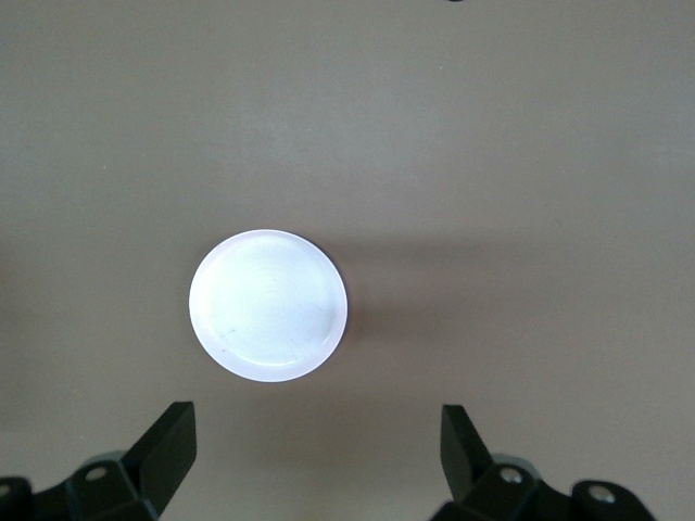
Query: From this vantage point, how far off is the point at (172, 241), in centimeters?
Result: Approximately 49.4 cm.
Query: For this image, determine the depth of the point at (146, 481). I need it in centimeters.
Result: I'd say 11.5 cm.
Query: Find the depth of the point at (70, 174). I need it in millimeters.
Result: Somewhere near 481 mm.
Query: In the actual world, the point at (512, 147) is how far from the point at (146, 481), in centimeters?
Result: roughly 47.1 cm
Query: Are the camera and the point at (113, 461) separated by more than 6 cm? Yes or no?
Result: yes
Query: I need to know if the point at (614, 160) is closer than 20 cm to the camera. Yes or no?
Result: no
